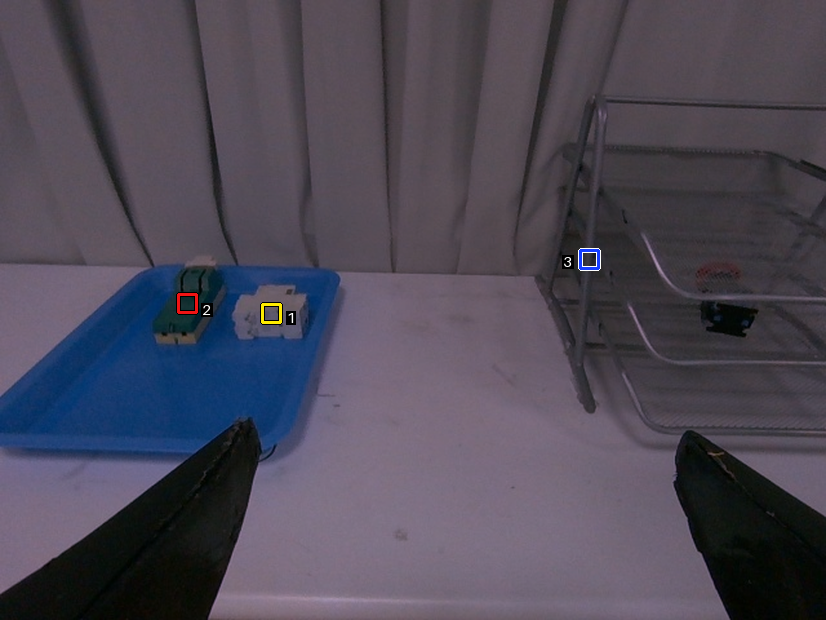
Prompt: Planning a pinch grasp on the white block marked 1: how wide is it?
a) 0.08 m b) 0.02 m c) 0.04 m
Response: a)

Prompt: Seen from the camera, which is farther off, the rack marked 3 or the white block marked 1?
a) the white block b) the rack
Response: a)

